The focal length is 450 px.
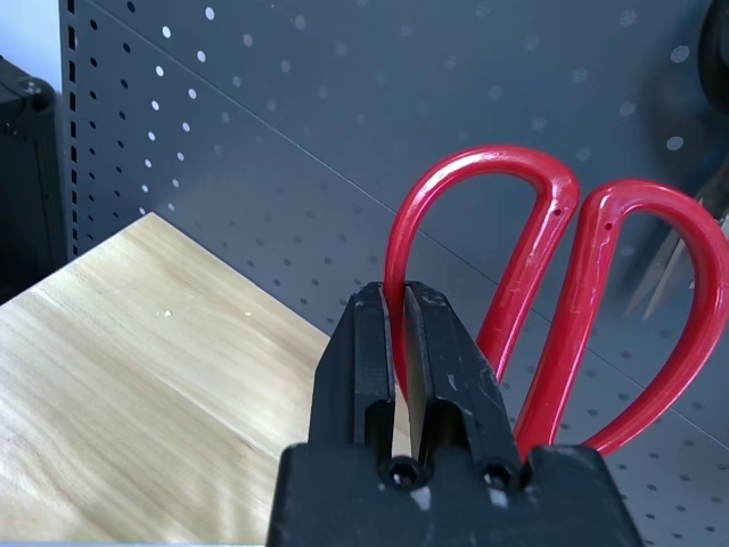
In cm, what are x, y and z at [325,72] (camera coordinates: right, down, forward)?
(-1.8, -10.1, 22.6)

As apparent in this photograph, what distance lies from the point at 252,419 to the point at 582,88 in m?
0.250

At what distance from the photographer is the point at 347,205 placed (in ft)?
0.872

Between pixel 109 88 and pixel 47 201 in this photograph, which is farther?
pixel 47 201

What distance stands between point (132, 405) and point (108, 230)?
0.603 ft

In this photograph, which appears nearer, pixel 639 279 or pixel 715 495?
pixel 639 279

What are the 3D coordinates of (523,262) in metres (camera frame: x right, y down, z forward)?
(0.040, -0.002, 0.111)

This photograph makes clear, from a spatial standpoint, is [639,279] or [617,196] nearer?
[617,196]

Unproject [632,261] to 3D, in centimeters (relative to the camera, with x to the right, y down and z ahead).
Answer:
(13.4, -0.5, 21.8)

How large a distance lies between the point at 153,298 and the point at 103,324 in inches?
1.38

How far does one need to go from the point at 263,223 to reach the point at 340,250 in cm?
5.6

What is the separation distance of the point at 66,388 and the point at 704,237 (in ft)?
0.947

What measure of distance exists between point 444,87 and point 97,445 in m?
0.252

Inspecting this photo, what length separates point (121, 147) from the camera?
1.031 ft

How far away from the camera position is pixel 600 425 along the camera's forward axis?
0.286 m

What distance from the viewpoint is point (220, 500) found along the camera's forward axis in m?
0.242

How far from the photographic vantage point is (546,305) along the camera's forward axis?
0.824ft

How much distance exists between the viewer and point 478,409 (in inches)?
2.91

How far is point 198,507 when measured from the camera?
236 mm

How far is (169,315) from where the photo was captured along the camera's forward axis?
299 mm

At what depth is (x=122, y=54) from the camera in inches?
10.58

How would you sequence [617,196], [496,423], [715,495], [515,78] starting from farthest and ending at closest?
[715,495]
[515,78]
[617,196]
[496,423]

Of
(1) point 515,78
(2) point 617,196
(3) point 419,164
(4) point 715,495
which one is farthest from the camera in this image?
(4) point 715,495
